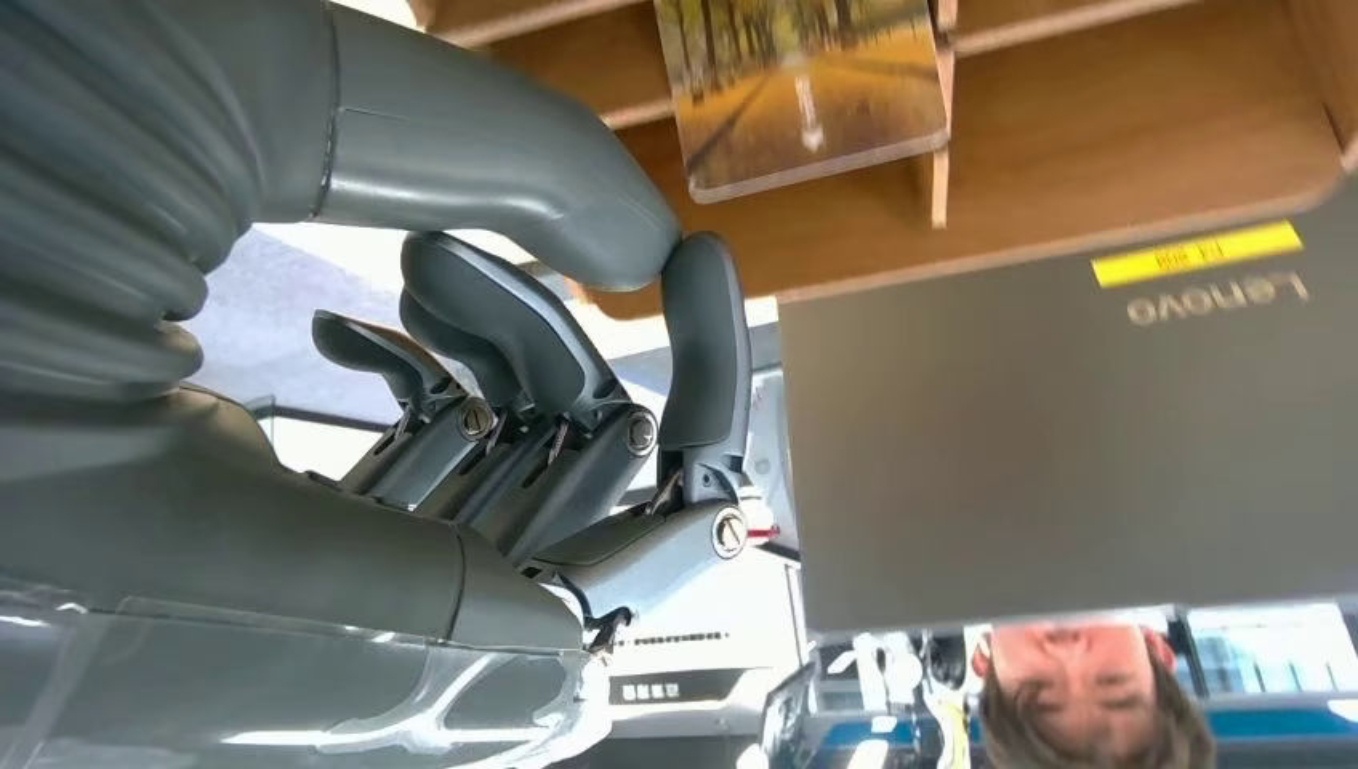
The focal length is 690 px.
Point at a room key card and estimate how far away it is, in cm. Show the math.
Position in the image: (799, 79)
Endpoints: (672, 104), (946, 52)
Apparent size = √((946 − 672)² + (104 − 52)²) = 279 px
Physical size ≈ 6.1 cm
Distance from the camera = focal length × physical size / apparent size = 690 × 6.1 / 279 = 15.1 cm
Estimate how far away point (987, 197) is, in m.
0.188
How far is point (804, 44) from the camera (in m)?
0.156
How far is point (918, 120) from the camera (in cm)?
15.2
